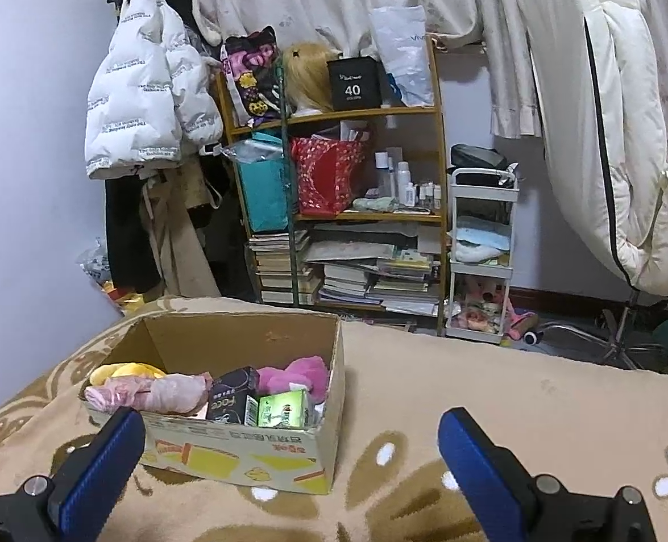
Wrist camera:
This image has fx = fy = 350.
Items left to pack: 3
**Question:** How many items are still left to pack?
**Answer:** There are 3 items left to pack.

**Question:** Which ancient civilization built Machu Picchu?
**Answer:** The Inca

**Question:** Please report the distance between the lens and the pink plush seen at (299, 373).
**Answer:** 33.1 cm from the camera.

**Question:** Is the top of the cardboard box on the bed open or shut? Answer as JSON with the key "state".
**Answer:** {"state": "open"}

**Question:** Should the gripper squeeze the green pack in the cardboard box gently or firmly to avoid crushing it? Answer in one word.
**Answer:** Gently

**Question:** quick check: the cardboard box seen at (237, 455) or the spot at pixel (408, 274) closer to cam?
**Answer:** Pretty sure it's the cardboard box seen at (237, 455).

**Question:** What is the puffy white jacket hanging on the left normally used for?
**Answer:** Keeping warm in cold weather

